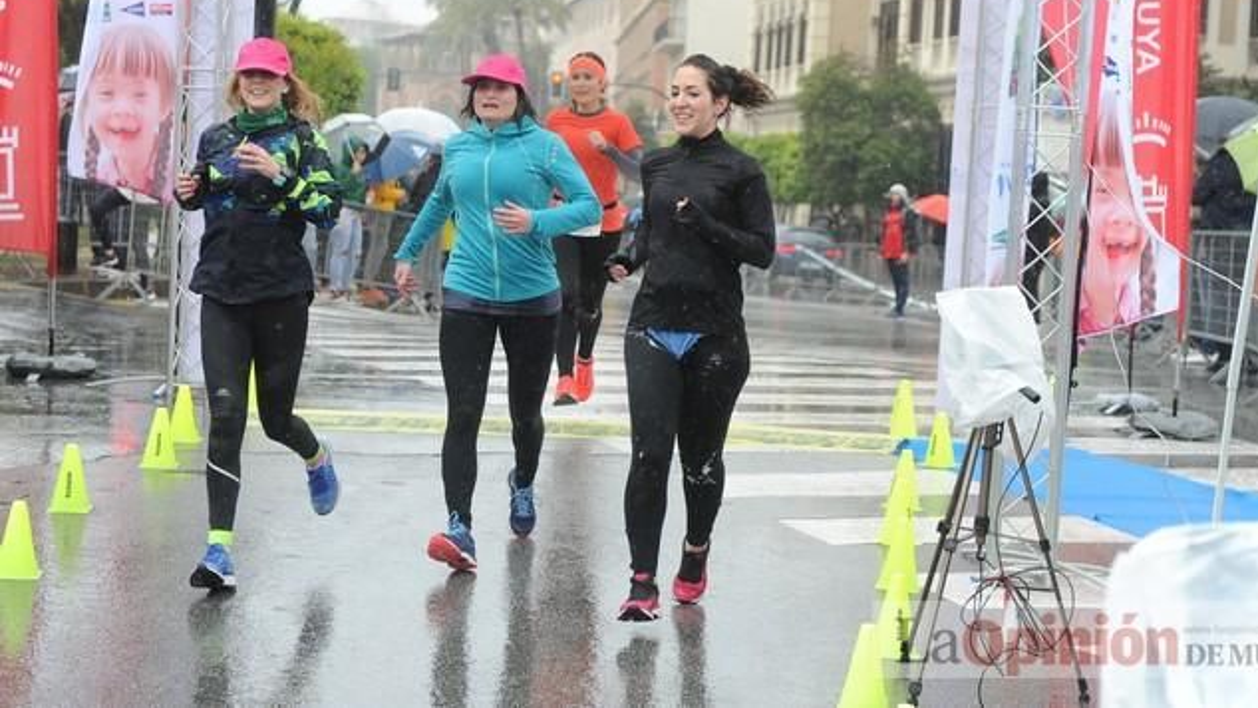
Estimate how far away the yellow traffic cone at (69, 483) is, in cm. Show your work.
Edges: (78, 445), (63, 515)
Actual size ≈ 31.3 cm
Size in pixels = √((78 - 63)² + (515 - 445)²) = 72 px
Focal length ≈ 2080 px
Depth = focal length · actual size / size in pixels = 2080 · 31.3 / 72 = 904.2 cm
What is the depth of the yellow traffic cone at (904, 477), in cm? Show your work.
Edges: (909, 449), (901, 506)
Actual size ≈ 24.8 cm
Size in pixels = √((909 - 901)² + (506 - 449)²) = 58 px
Depth = focal length · actual size / size in pixels = 2080 · 24.8 / 58 = 889.4 cm
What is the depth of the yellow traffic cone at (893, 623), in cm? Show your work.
Edges: (902, 578), (883, 656)
Actual size ≈ 26.5 cm
Size in pixels = √((902 - 883)² + (656 - 578)²) = 80 px
Depth = focal length · actual size / size in pixels = 2080 · 26.5 / 80 = 689.0 cm
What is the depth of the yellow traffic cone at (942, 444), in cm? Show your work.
Edges: (940, 411), (940, 469)
Actual size ≈ 33.4 cm
Size in pixels = 469 - 411 = 58 px
Depth = focal length · actual size / size in pixels = 2080 · 33.4 / 58 = 1197.8 cm
